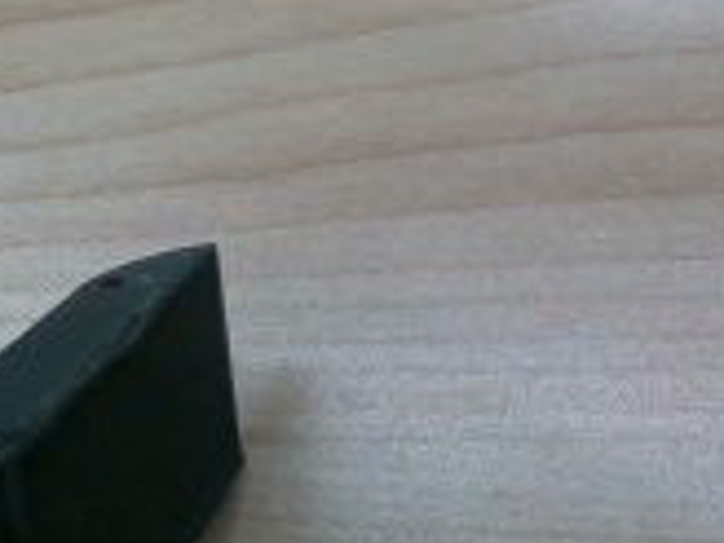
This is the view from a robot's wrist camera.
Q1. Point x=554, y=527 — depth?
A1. 96 millimetres

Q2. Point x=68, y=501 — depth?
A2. 69 millimetres

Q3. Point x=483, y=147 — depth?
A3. 117 millimetres

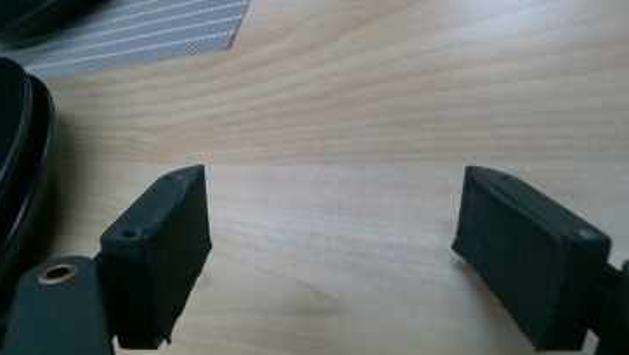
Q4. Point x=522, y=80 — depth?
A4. 129 millimetres

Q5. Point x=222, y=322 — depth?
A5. 124 millimetres

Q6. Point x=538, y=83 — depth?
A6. 126 millimetres

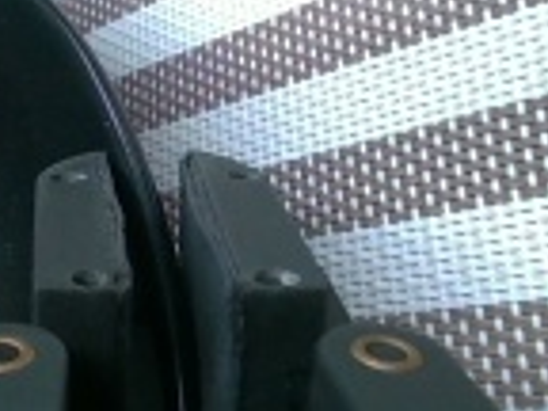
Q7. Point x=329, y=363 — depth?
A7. 70 millimetres

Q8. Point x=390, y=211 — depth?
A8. 112 millimetres

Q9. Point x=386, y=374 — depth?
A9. 69 millimetres

